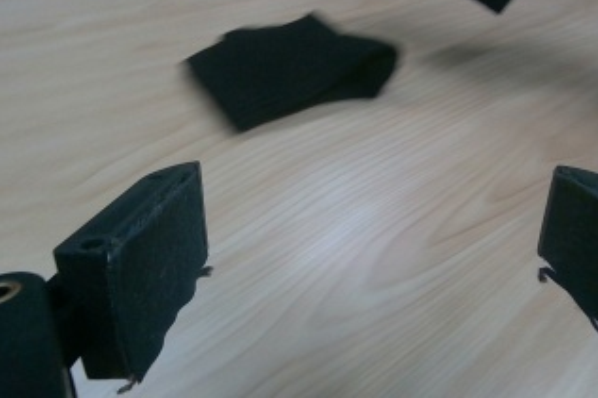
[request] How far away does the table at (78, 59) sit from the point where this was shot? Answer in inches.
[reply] 10.3 in.
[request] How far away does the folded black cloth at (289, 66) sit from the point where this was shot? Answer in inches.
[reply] 9.9 in.
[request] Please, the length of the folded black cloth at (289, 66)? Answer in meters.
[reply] 0.113 m.
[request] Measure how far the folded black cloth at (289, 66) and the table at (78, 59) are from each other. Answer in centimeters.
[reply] 13.7 cm.
